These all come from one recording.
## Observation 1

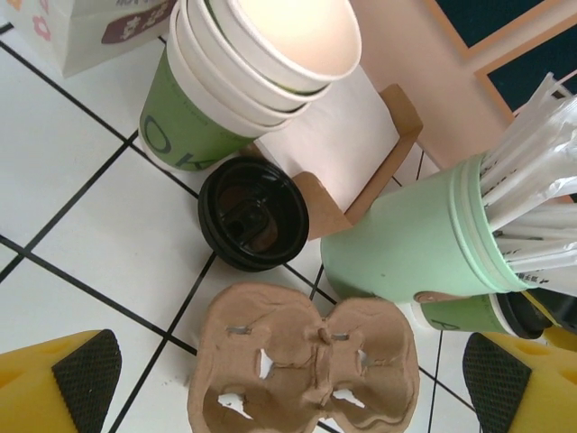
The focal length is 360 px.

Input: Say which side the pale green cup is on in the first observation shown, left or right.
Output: right
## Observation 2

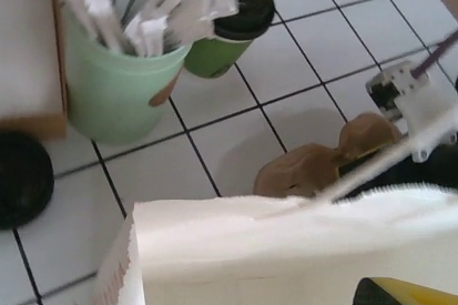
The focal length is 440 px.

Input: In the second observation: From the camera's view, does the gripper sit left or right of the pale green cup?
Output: right
